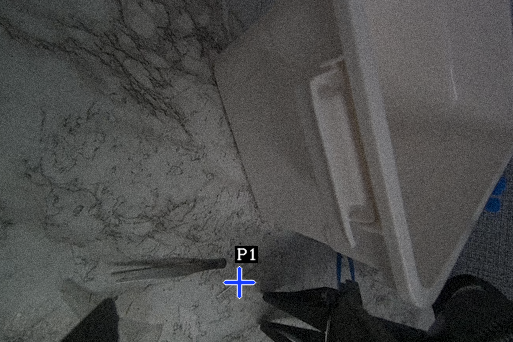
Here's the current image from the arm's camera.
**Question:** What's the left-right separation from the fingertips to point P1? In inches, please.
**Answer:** right by 0.7 inches

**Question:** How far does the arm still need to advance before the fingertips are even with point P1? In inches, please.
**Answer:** 6.0 inches

